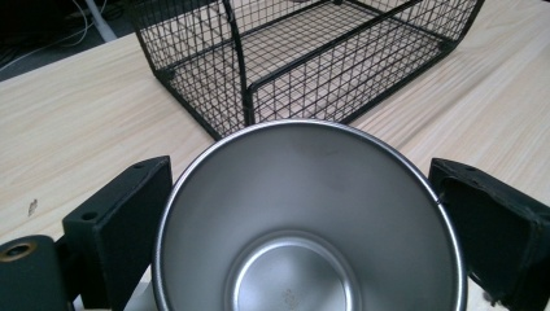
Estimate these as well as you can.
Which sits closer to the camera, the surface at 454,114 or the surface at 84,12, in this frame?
The surface at 454,114.
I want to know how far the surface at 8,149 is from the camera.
27.0 centimeters.
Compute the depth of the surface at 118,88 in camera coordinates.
32.5 centimeters.
